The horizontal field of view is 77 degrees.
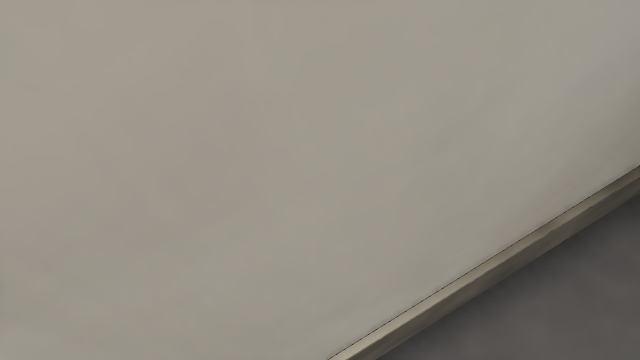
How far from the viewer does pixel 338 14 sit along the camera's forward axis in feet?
0.444

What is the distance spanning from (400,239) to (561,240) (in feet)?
1.273

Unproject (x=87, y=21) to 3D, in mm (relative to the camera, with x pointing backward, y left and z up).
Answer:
(-101, 58, 40)

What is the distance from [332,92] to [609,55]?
20.3 centimetres

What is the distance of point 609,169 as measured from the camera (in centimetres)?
46.1

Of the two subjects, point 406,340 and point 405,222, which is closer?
point 405,222

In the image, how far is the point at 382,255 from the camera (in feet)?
1.038

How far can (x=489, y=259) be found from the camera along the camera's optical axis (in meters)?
0.497

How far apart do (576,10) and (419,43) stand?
0.098m

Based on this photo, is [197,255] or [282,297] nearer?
[197,255]

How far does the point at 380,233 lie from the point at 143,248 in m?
0.161

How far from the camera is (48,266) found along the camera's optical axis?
156mm

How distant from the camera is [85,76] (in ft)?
0.364

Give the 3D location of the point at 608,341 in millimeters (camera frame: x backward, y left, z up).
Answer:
(-511, -365, -204)

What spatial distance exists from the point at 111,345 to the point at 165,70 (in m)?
0.172

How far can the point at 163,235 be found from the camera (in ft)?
0.573

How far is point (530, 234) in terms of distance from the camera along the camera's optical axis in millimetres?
502

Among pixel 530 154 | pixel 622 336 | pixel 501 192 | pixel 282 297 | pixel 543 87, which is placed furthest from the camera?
pixel 622 336

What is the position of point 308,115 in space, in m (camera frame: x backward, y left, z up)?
(-0.164, 0.005, 0.026)

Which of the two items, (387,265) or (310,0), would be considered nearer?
(310,0)

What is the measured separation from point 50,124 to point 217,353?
235 millimetres

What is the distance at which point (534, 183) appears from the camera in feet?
1.205

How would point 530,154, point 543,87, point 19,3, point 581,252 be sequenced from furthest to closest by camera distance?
1. point 581,252
2. point 530,154
3. point 543,87
4. point 19,3
